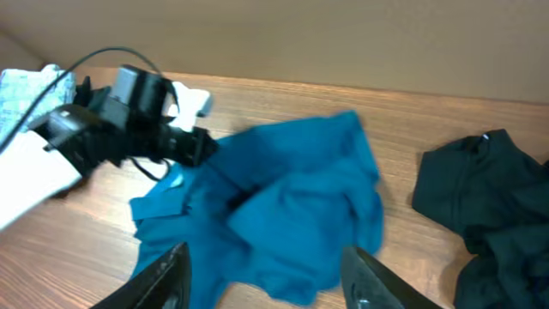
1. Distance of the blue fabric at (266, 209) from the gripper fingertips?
About 35.9 centimetres
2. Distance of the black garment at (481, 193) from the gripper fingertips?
About 41.9 centimetres
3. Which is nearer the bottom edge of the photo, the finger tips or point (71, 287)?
Point (71, 287)
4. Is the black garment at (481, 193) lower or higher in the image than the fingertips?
Higher
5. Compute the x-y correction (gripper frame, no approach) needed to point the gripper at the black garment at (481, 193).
Right: 29.5 centimetres / down: 14.2 centimetres
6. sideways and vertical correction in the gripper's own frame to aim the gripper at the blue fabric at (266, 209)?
Left: 1.1 centimetres / down: 19.8 centimetres
